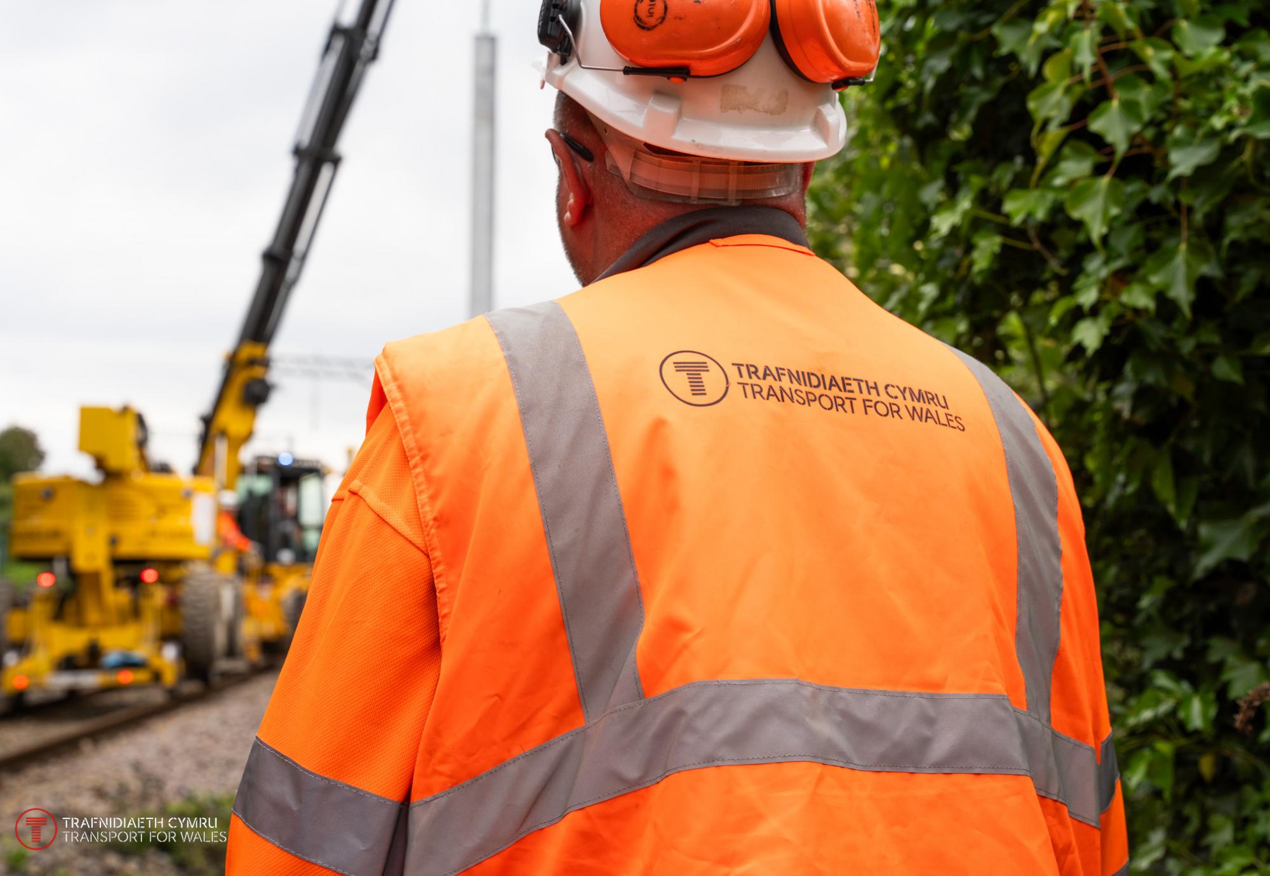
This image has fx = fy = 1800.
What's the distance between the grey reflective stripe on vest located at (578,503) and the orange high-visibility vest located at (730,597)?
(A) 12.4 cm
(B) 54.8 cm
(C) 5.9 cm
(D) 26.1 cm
(A)
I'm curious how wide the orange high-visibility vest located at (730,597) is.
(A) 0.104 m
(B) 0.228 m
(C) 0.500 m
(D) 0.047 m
(C)
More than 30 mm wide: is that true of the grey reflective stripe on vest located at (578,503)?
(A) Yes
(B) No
(A)
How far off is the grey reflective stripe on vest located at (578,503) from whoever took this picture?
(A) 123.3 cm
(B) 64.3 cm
(A)
